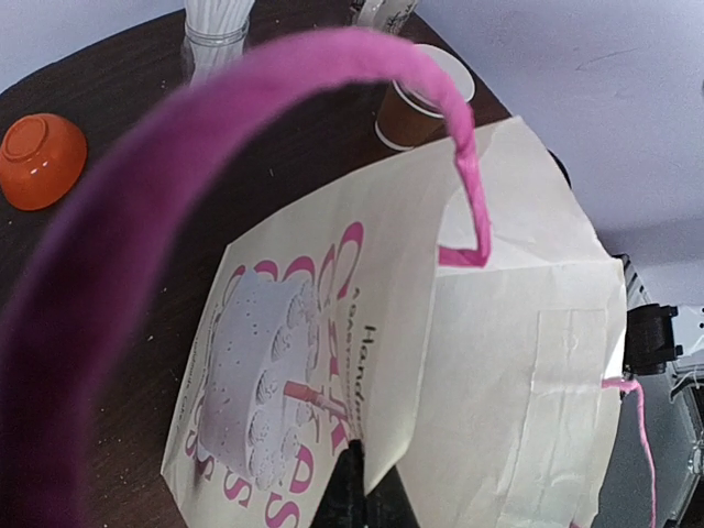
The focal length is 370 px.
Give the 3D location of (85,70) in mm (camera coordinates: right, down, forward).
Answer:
(-365, -269, 341)

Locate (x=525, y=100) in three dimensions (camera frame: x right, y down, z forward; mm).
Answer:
(293, -314, 571)

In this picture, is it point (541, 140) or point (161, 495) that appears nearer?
point (161, 495)

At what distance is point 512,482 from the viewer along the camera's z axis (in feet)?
0.613

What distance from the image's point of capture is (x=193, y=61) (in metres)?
0.300

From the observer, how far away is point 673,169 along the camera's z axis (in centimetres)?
41.8

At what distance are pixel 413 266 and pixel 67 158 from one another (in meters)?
0.393

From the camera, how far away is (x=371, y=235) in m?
0.127

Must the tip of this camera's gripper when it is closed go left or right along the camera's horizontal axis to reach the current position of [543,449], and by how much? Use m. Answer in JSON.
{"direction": "right", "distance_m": 0.109}

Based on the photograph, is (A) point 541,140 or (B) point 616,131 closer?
(B) point 616,131

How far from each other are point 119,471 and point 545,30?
0.808m

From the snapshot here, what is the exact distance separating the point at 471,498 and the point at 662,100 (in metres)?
0.576

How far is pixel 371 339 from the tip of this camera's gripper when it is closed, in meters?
0.035

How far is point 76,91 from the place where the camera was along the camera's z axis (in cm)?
33.1

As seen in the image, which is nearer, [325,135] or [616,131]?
[325,135]

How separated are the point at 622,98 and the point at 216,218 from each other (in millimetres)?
595

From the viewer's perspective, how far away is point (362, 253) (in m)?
0.129

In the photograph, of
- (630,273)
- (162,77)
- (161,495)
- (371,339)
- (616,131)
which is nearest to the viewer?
(371,339)

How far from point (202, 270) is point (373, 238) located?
0.865 ft

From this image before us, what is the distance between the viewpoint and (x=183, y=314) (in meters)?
0.319

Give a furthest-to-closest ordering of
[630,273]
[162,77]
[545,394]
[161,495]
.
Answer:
[630,273] > [162,77] > [161,495] > [545,394]

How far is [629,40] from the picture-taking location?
366mm

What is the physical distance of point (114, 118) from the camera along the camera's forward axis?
341 millimetres

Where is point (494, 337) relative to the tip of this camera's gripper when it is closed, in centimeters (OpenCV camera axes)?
(8.2, -1.3, 12.8)

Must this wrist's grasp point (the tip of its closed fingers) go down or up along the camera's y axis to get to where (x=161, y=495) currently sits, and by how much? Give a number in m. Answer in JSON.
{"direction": "down", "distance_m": 0.151}

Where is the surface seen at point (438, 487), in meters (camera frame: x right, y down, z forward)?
(0.047, 0.133, 0.202)
